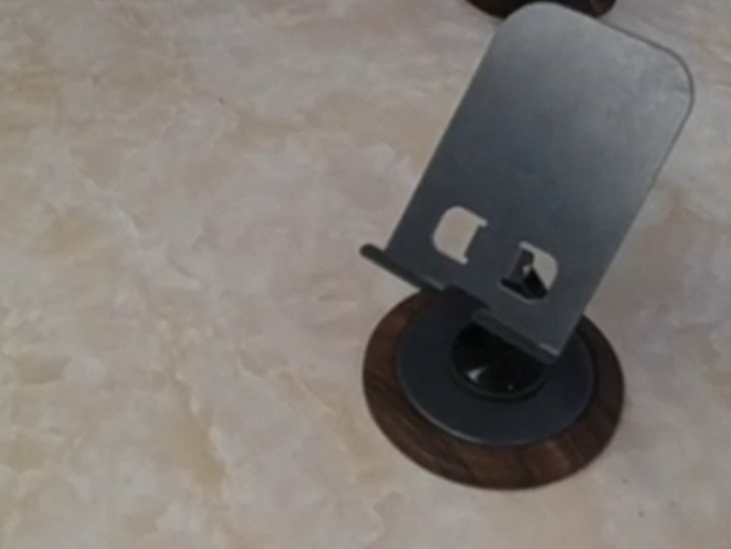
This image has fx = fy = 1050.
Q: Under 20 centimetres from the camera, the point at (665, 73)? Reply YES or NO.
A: NO
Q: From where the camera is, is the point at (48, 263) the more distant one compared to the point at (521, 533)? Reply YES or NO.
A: YES
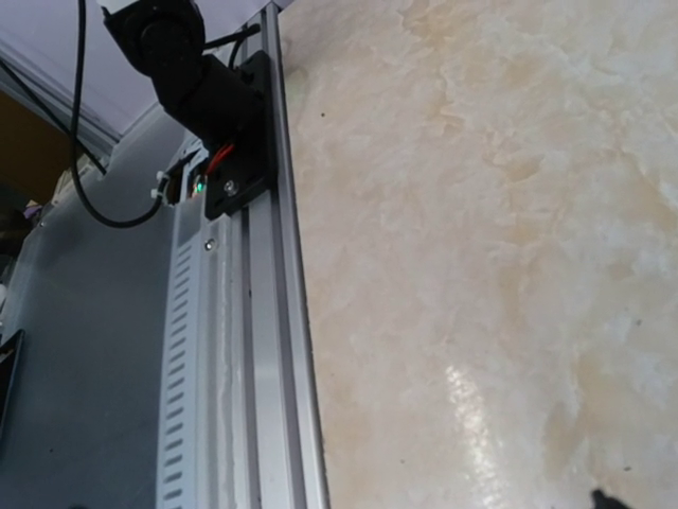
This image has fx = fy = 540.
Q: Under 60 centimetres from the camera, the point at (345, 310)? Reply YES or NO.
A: YES
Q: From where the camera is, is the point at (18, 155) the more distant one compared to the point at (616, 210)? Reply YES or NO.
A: YES
